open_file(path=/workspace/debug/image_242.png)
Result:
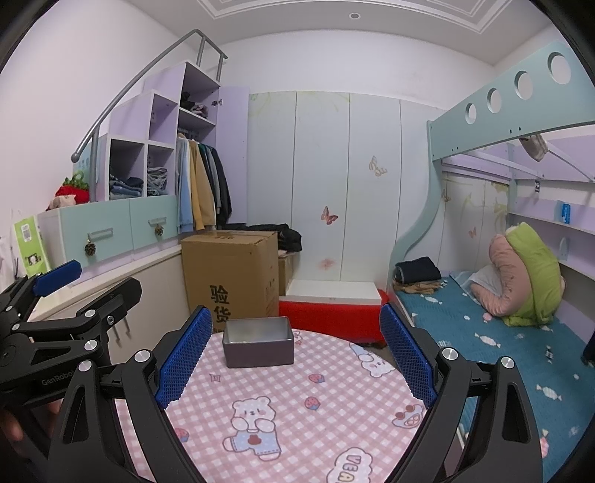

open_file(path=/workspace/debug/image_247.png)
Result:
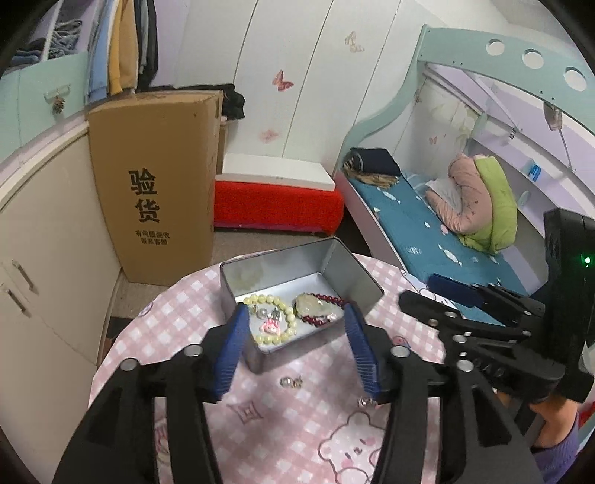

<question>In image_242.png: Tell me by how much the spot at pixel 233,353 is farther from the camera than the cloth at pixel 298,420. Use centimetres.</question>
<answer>11.4 centimetres</answer>
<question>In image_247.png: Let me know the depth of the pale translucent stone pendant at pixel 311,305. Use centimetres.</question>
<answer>26.0 centimetres</answer>
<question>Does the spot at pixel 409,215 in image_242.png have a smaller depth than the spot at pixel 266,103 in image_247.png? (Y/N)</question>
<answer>N</answer>
